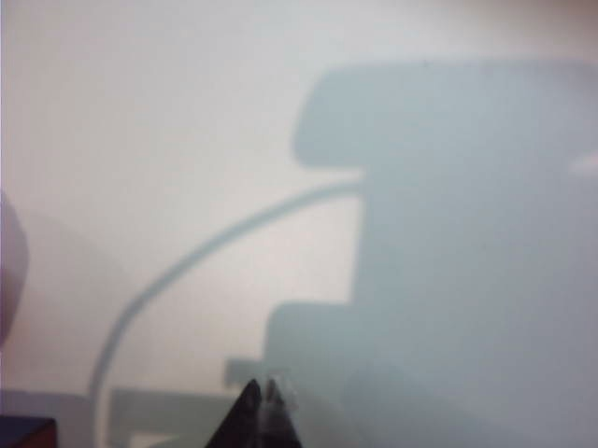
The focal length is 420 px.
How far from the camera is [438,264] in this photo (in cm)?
11.9

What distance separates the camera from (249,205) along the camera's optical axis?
0.412 ft

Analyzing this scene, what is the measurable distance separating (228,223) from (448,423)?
85 mm

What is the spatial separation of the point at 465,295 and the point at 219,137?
3.31 inches

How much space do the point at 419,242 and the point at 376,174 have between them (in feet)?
0.07

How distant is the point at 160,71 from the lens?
0.421ft

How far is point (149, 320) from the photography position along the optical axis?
0.427 ft

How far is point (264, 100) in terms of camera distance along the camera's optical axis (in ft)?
0.41

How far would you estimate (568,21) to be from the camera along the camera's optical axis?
0.11 metres

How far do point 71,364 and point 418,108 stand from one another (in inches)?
5.14

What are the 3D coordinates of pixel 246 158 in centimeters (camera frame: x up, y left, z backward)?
(1.9, 1.7, -12.5)

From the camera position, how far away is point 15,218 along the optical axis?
135 millimetres

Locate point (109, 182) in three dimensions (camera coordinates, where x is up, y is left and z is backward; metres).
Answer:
(0.012, 0.060, -0.131)

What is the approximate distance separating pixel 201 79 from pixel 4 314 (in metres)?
0.10

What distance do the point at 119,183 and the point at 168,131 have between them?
2.2 centimetres

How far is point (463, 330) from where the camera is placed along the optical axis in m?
0.12

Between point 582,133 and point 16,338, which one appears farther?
point 16,338

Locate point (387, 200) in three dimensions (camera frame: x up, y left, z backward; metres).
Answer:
(0.006, -0.024, -0.121)

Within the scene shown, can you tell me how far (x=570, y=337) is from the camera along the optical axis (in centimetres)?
11.6
